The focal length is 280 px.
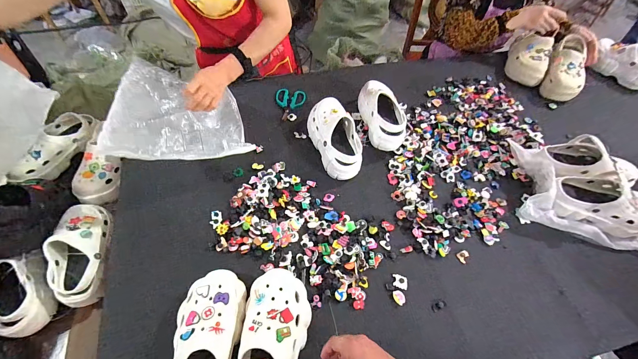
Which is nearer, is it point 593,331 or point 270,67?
point 593,331

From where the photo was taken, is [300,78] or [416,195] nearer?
[416,195]

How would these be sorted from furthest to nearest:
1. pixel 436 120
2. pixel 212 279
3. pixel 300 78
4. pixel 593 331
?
pixel 300 78
pixel 436 120
pixel 593 331
pixel 212 279

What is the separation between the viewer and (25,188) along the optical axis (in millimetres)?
638

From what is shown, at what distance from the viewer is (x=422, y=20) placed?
225.9cm

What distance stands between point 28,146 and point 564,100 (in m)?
1.65

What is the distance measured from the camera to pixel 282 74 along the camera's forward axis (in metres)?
0.98

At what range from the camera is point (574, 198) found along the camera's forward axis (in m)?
0.69

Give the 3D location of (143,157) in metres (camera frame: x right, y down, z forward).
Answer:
(-0.360, -0.045, 0.570)

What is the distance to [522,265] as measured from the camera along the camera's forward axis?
26.27 inches

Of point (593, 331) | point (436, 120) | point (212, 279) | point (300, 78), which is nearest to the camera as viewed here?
point (212, 279)

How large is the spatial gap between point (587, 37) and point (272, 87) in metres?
1.10

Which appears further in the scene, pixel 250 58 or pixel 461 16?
pixel 461 16

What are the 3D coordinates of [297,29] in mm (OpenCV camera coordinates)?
(-187, -1303, 2413)

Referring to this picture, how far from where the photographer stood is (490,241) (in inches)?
26.80

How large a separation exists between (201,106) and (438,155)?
0.64 meters

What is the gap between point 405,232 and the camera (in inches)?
26.89

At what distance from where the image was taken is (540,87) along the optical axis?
0.99 meters

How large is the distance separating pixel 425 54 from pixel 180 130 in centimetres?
118.9

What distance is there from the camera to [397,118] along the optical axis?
31.20 inches

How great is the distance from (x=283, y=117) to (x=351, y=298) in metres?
0.55

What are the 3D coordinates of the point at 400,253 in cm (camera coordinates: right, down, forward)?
(19.1, 17.3, 65.0)

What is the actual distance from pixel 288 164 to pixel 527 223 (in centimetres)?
63.8
